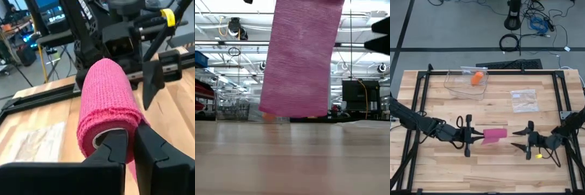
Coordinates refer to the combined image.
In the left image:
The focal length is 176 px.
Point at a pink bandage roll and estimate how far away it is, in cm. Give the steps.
Pixel: (106, 105)
Endpoints: (79, 110), (139, 123)
Span in the image = √((139 - 79)² + (123 - 110)²) = 61 px
Physical span ≈ 3.6 cm
Depth = focal length × physical span / span in the image = 176 × 3.6 / 61 = 10.4 cm
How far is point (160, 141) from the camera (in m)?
0.08
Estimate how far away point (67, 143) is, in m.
0.45
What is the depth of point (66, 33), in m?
0.91
